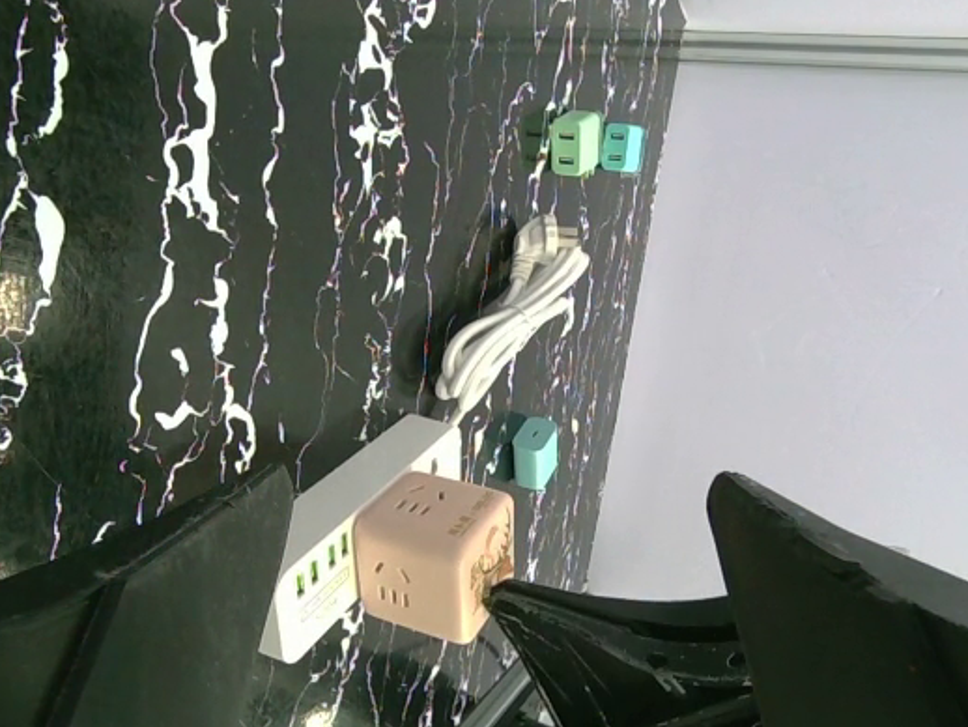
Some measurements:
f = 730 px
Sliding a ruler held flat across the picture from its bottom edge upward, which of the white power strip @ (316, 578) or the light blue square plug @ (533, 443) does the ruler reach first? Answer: the white power strip
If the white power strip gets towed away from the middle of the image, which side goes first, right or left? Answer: left
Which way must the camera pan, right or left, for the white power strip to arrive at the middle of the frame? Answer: left
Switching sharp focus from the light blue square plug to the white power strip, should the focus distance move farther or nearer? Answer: nearer
